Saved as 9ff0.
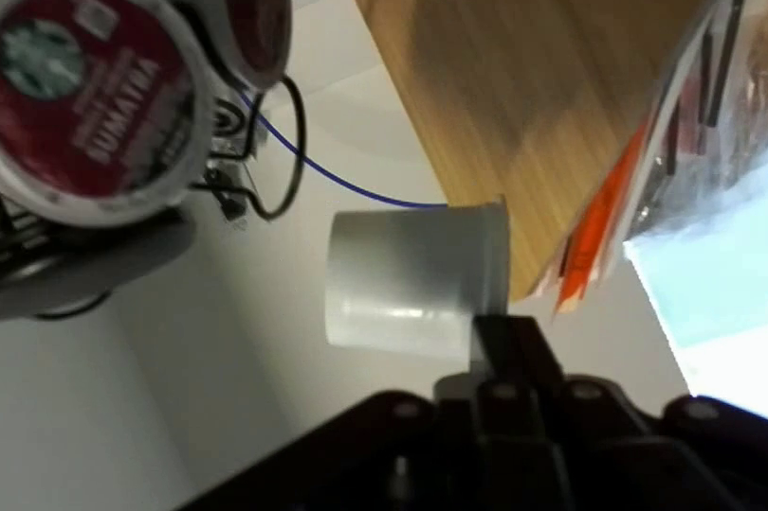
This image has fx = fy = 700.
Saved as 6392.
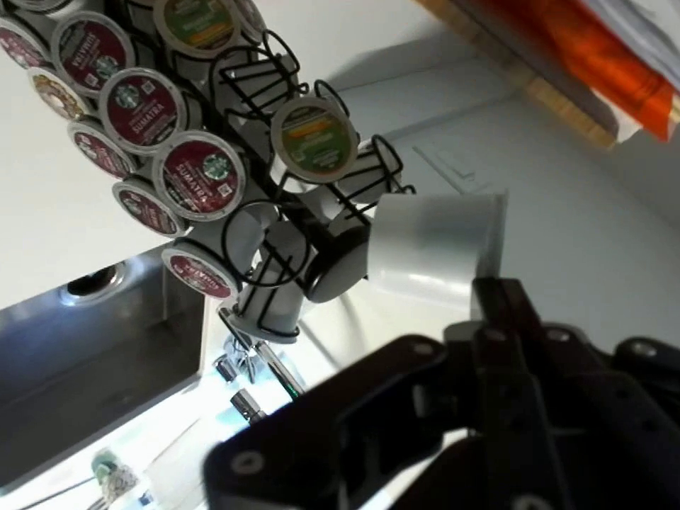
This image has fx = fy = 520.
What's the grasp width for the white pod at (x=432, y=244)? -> 4.7 cm.
